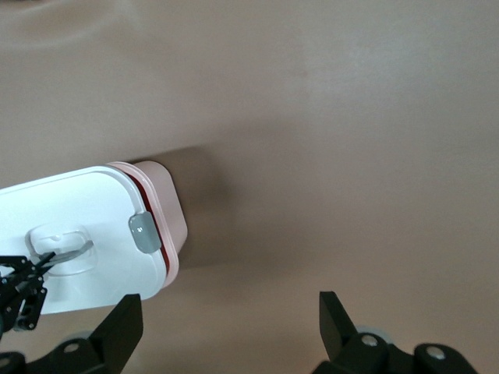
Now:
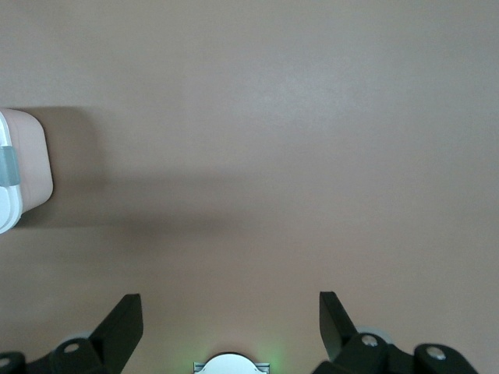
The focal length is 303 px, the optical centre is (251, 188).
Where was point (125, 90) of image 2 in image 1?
[246, 119]
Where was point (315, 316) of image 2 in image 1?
[482, 330]
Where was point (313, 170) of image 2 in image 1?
[472, 171]
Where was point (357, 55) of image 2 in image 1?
out of view
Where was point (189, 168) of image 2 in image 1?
[324, 190]
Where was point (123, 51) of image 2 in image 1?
[239, 78]
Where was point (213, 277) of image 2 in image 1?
[359, 298]
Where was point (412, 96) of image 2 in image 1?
out of view
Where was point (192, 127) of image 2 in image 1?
[323, 146]
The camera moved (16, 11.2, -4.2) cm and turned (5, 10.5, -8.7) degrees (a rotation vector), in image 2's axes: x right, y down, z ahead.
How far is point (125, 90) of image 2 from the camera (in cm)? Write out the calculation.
Match in image 1: (246, 119)
Lens distortion: small
Without the rotation = (246, 119) rotated by (-5, -10.5, 8.7) degrees = (199, 141)
Shift in x = 199 - 125 = 74 px
Pixels from centre = 199 - 251 = -52 px
Depth = (focal length * move right - pixels from centre * move ahead) / shift = (303 * 16 - (-52) * (-4.2)) / 74 = (4848 - 218.4) / 74 = 4629.6 / 74 = 62.6 cm
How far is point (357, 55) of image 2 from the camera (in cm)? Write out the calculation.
Match in image 1: out of view, so can't triangulate
Depth by eye: about 60.2 cm
